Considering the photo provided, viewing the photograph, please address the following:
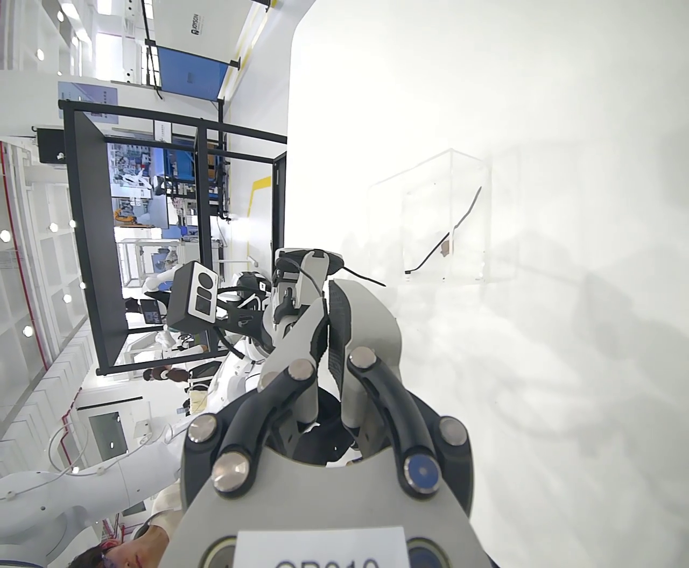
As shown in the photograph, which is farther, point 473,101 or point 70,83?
point 70,83

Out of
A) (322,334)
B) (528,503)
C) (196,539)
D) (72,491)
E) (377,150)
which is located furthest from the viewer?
(72,491)

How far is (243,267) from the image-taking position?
3.707m

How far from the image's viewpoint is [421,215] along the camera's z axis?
249 millimetres

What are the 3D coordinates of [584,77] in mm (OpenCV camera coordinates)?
(146, -120, 131)

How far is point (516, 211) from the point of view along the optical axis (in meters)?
0.174

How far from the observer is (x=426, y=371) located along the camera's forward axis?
25.6 centimetres

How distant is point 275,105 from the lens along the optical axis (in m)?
2.348

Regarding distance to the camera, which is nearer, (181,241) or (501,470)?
(501,470)

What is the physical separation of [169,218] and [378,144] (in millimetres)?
3972

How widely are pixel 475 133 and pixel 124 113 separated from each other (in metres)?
0.924

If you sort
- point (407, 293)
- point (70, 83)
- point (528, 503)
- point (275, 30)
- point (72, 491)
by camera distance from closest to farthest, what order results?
point (528, 503)
point (407, 293)
point (72, 491)
point (275, 30)
point (70, 83)

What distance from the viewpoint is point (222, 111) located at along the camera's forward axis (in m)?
3.783

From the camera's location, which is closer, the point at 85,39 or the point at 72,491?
the point at 72,491

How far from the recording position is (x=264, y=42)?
8.480ft

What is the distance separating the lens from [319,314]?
0.111 metres

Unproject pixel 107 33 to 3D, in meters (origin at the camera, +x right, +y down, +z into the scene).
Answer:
(-3.061, -3.430, 3.136)

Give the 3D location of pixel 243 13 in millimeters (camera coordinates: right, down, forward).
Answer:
(-957, -2900, 2581)

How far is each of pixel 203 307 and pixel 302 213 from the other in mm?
295

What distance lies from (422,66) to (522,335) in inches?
9.98

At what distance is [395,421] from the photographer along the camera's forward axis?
0.067 m

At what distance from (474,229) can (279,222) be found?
113.0 centimetres

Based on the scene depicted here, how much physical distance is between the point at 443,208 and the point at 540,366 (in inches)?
5.54
